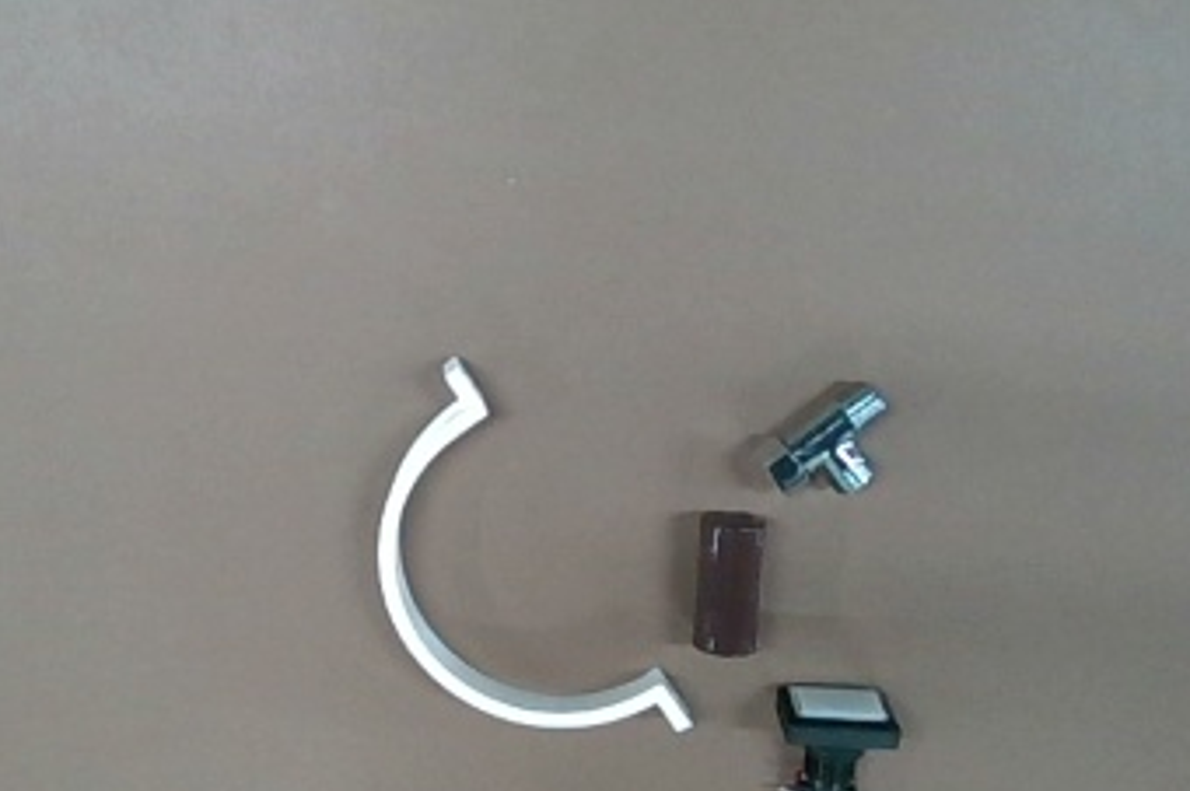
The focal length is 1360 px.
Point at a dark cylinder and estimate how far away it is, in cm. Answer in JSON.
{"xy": [729, 582], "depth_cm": 60.5}
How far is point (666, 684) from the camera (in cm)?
62.2
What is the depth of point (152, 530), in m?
0.647
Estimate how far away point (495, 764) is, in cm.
65.6
